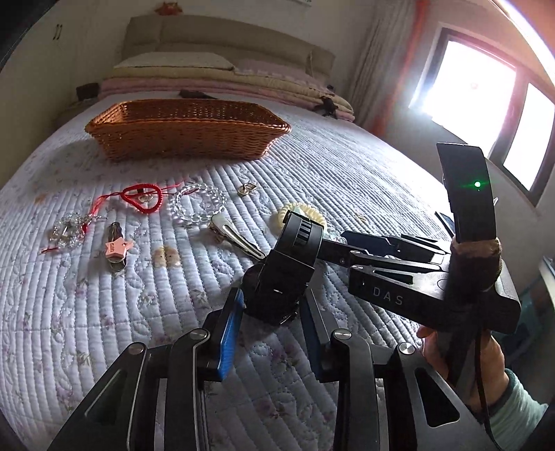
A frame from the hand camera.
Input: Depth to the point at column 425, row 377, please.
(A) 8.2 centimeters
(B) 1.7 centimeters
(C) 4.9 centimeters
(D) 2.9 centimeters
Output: C
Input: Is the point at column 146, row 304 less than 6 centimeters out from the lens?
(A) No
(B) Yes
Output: A
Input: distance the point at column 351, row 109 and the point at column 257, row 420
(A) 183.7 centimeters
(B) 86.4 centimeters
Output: A
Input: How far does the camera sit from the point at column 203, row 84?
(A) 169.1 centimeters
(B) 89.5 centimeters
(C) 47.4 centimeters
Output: B
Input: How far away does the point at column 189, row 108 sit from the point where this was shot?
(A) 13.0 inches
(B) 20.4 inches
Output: A
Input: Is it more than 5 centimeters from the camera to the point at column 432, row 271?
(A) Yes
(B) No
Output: A
